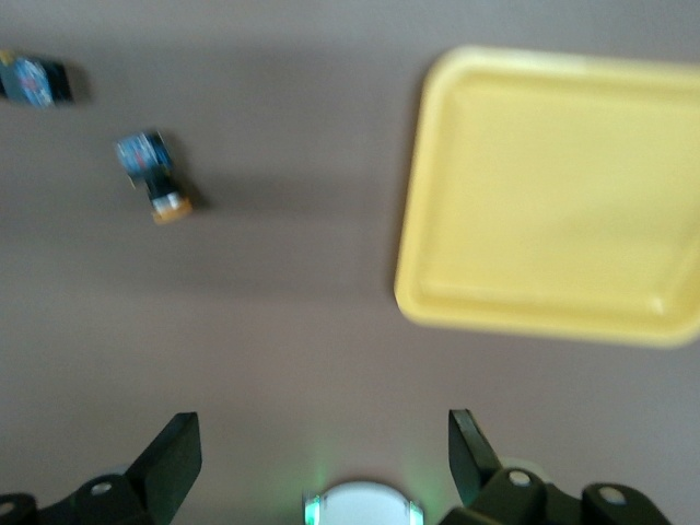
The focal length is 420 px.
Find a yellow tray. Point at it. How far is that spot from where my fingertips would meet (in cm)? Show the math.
Where the fingertips would meet: at (324, 418), depth ≈ 16.4 cm
Yellow tray: at (552, 219), depth ≈ 42.1 cm
Ahead = object depth − fingertip depth = 42.1 − 16.4 = 25.7 cm
Right of the fingertips ≈ 21.1 cm
Down from the fingertips ≈ -10.5 cm
Distance = √(ahead² + right² + down²) = √(25.7² + 21.1² + (-10.5)²) = 34.9 cm
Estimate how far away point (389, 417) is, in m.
0.569
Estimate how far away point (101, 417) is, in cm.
59.8
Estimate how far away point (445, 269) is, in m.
0.457
